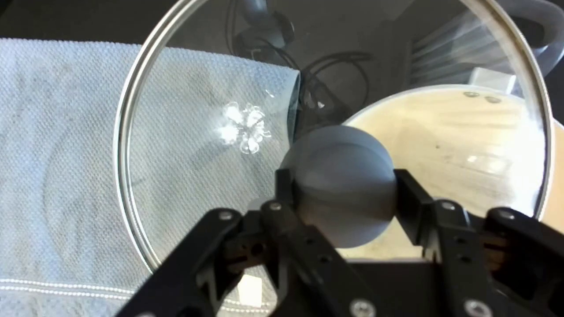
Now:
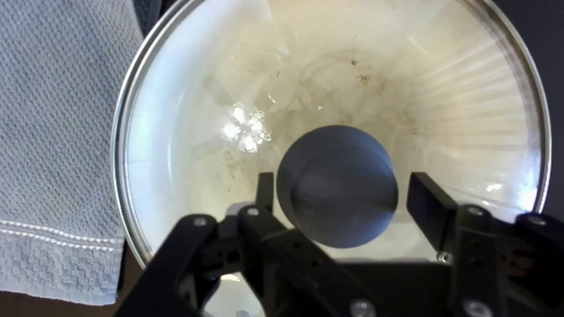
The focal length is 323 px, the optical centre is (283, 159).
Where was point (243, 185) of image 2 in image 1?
[374, 251]
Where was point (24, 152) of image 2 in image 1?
hidden
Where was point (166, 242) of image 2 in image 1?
on the gripper
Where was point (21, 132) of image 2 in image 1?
hidden
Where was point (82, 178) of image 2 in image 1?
hidden
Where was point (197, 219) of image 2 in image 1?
on the gripper
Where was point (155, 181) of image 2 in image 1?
hidden
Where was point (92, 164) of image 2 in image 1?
hidden
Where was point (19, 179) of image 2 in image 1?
hidden
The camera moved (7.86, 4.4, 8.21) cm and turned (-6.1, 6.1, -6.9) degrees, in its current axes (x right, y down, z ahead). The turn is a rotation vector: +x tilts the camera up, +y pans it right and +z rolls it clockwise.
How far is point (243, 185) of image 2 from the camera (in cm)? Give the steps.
Same point in image 1: (374, 251)
Lens distortion: small
Corrected for the turn = (374, 251) rotated by (6.1, -6.1, 6.9) degrees = (327, 221)
Shift in x = 327 - 243 = 84 px
Pixels from centre = 327 - 283 = 44 px
Depth = (focal length * move right - pixels from centre * move ahead) / shift = (323 * 7.86 - 44 * 8.21) / 84 = (2538.78 - 361.24) / 84 = 2177.54 / 84 = 25.9 cm
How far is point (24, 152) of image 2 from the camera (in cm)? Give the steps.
Same point in image 1: hidden, so can't triangulate
Estimated depth ≈ 26.6 cm
